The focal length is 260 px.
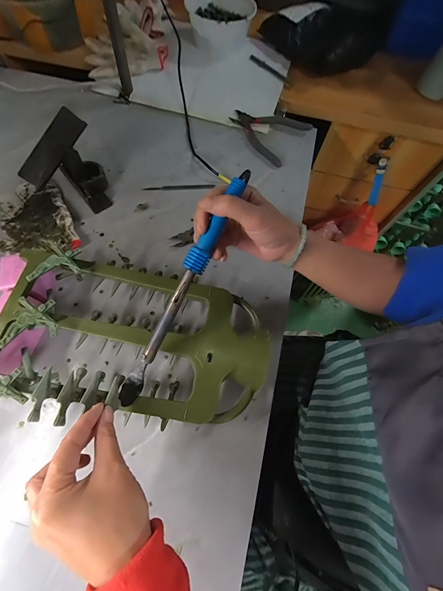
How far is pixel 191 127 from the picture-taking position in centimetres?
58.4

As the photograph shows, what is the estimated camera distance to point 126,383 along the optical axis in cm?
30.8

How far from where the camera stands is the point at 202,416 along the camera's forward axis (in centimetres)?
31.2

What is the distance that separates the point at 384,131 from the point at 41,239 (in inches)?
31.48

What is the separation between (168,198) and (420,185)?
2.347 feet

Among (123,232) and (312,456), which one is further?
(123,232)

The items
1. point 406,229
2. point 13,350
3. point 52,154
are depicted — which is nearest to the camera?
point 13,350

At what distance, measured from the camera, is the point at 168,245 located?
0.458 meters

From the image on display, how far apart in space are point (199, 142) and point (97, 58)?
1.136ft

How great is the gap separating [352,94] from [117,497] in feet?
3.003

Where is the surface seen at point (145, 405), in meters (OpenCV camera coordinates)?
(-0.090, 0.129, 0.305)

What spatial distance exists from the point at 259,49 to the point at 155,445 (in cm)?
98.5

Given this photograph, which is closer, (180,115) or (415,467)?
(415,467)

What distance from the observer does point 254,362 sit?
0.319 meters

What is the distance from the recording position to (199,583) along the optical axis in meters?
0.298

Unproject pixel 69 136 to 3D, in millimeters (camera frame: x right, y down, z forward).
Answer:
(-255, -266, 433)

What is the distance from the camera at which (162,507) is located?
32.1 cm

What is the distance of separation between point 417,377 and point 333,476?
174 mm

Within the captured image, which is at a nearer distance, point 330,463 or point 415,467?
point 415,467

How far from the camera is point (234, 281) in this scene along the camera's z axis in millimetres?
434

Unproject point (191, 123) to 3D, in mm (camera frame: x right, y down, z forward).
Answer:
(-68, -393, 590)

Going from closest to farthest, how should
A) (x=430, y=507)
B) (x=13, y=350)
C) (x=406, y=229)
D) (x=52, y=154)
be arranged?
(x=430, y=507) → (x=13, y=350) → (x=52, y=154) → (x=406, y=229)

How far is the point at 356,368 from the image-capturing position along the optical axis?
0.281 meters
